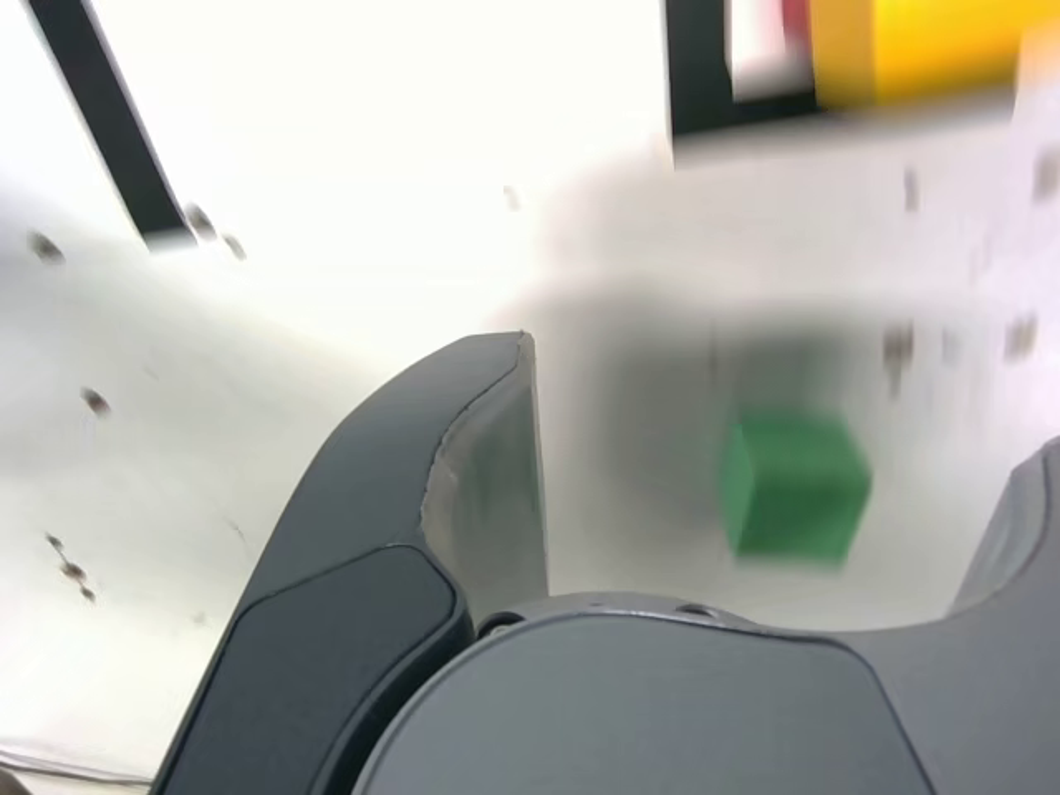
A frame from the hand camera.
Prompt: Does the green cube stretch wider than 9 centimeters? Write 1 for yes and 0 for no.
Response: 0

